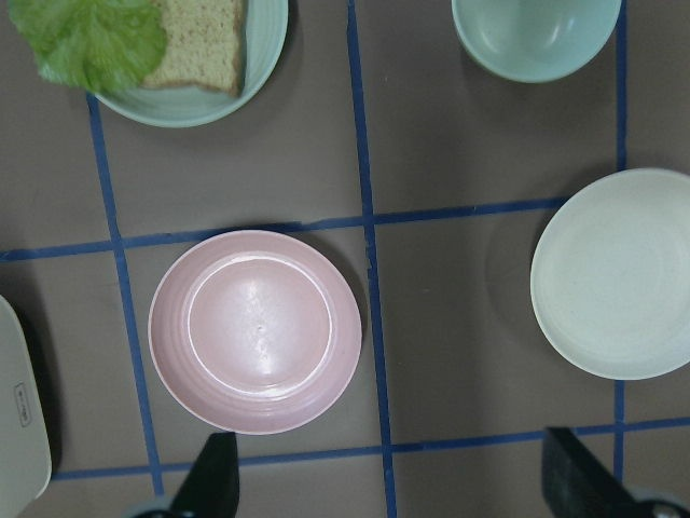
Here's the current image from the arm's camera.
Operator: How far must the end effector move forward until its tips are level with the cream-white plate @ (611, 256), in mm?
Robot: Roughly 327 mm.
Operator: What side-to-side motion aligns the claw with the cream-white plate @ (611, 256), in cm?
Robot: Right 24.3 cm.
